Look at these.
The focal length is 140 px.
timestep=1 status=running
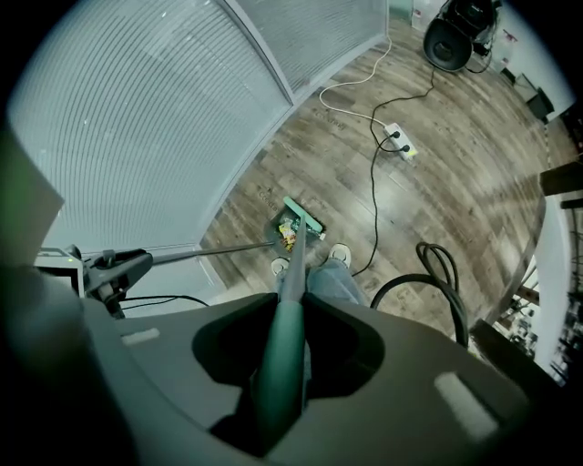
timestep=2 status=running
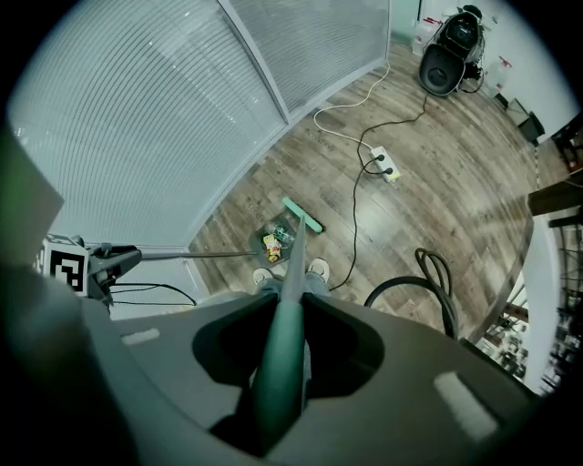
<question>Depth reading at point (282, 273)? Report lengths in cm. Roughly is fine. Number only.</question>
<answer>74</answer>
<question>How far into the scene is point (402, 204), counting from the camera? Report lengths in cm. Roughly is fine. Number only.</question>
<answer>59</answer>
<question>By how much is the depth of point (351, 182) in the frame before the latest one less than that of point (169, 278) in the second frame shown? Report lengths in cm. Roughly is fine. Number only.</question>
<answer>10</answer>
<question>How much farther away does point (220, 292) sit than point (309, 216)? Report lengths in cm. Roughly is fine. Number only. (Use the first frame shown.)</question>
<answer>28</answer>
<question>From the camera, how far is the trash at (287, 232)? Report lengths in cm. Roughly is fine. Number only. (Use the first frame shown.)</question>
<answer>73</answer>
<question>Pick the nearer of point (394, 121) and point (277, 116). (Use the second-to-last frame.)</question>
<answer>point (394, 121)</answer>
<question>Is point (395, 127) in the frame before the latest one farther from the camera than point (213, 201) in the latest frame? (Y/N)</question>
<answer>N.</answer>
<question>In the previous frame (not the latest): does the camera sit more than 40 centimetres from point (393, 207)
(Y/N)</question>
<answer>Y.</answer>
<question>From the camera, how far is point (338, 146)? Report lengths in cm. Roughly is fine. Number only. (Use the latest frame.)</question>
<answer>71</answer>
